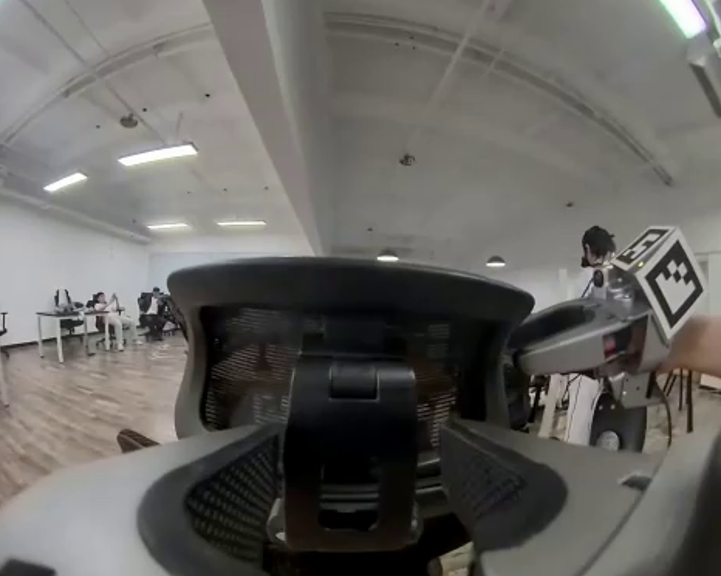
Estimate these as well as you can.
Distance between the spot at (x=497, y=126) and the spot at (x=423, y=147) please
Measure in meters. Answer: 1.07 metres
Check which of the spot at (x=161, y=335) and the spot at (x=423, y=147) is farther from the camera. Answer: The spot at (x=161, y=335)
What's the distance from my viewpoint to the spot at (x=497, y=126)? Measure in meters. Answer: 2.50 metres
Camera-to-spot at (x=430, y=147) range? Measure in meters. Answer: 3.16 metres
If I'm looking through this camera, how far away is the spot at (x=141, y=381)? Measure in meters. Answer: 2.02 metres
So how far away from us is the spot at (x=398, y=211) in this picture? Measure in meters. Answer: 5.26 metres
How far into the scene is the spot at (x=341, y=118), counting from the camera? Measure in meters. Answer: 2.64 metres
